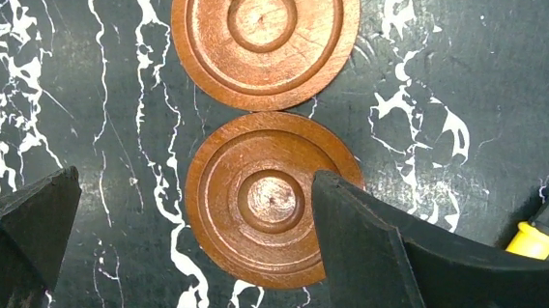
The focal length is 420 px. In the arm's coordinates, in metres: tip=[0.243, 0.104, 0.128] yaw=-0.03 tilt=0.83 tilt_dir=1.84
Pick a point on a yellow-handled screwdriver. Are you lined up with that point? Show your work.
Yellow-handled screwdriver: pixel (535, 240)
Where the gripper would land if lowered vertically: (253, 142)
Gap right in the image ≈ 0.147 m
Gap up in the image ≈ -0.046 m
Image right, in the arm's axes = (cos(yaw), sin(yaw)) = (cos(-0.03), sin(-0.03)) = (1.000, -0.030)
Image up, in the arm's axes = (-sin(yaw), cos(yaw)) = (0.030, 1.000)
Move = gap right · image right + gap up · image up = 0.147 · (1.000, -0.030) + (-0.046) · (0.030, 1.000) = (0.146, -0.050) m
Target = tip + move = (0.243, 0.104) + (0.146, -0.050) = (0.389, 0.054) m
Distance to move = √(0.146² + (-0.050)²) = 0.154 m
Lined up (within 0.02 m)? 0.154 ≥ 0.02, so no
